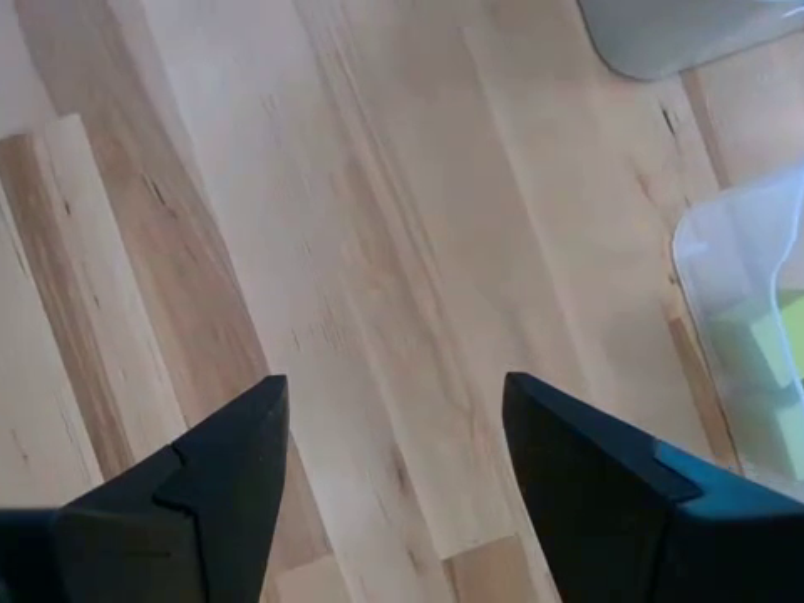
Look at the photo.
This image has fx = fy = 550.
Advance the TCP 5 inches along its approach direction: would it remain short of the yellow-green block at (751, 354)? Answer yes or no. No
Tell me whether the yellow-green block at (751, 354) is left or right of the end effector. Right
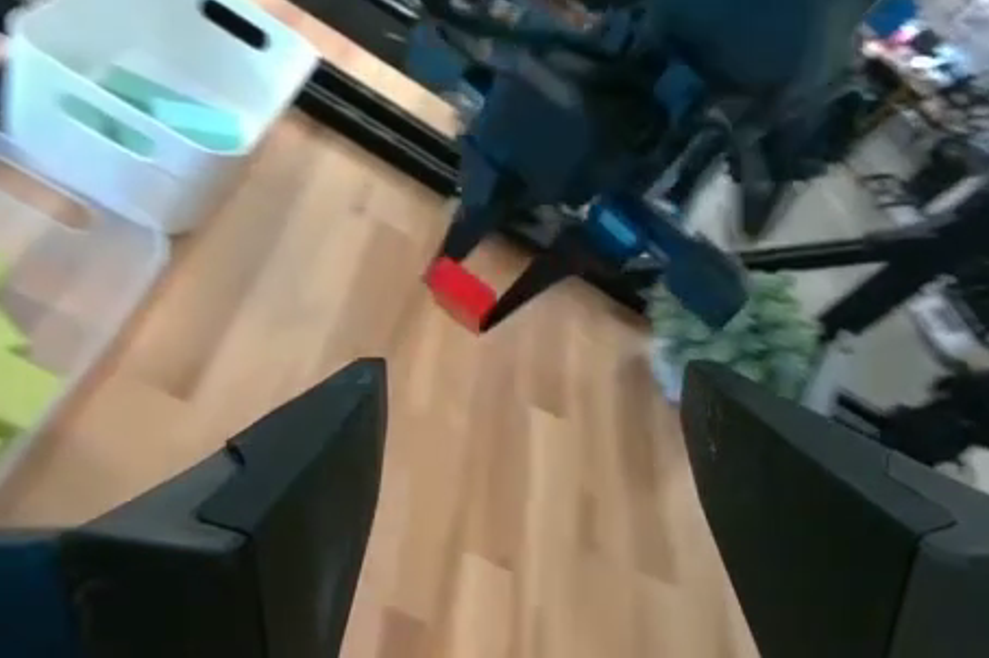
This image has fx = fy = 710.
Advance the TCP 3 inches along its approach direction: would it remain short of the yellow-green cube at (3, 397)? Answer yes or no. Yes
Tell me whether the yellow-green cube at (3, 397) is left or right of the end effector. Left
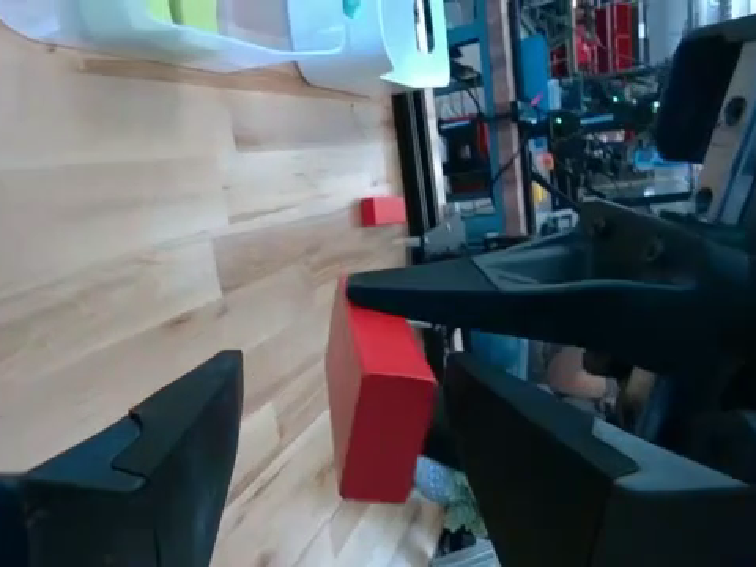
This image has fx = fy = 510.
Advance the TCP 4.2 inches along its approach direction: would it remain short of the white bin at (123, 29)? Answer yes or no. Yes
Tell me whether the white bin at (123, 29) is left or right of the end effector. Left
